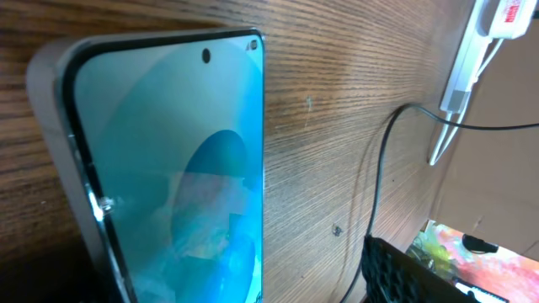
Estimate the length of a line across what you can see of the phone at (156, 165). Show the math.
Physical size ~ 6.3 cm
Edge pixels: (56, 165), (262, 165)
Size in the image = 262 - 56 = 206 px
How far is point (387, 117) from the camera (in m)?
0.23
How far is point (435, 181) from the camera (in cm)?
62.9
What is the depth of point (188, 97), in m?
0.07
